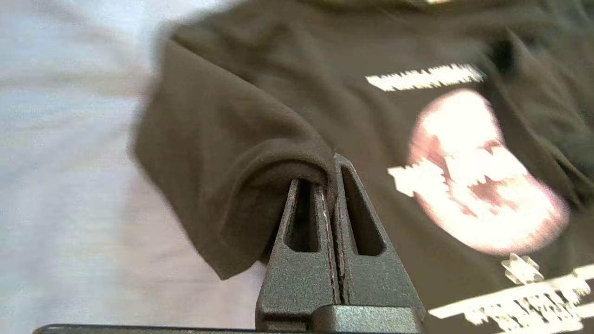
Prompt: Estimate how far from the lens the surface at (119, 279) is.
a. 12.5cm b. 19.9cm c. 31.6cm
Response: b. 19.9cm

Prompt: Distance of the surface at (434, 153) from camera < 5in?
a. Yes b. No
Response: b. No

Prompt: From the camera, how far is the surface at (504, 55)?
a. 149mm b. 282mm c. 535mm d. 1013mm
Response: b. 282mm

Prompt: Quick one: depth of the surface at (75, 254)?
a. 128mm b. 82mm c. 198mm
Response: c. 198mm

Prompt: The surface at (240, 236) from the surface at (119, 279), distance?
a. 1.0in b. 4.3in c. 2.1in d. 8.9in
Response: b. 4.3in

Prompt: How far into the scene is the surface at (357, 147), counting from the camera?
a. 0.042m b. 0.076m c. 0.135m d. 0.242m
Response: d. 0.242m

